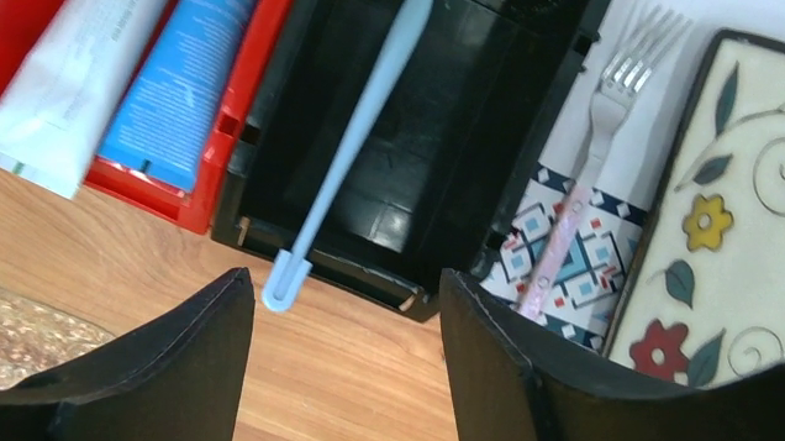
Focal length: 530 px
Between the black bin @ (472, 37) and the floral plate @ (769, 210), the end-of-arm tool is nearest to the black bin.
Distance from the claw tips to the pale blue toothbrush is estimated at 122mm.
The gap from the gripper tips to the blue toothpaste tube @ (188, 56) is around 144mm.
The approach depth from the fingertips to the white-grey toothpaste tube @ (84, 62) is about 119mm.
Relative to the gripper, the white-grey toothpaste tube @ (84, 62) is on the left.
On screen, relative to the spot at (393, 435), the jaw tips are higher.
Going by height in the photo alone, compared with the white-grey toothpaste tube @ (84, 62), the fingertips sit lower.
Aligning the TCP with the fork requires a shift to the right.
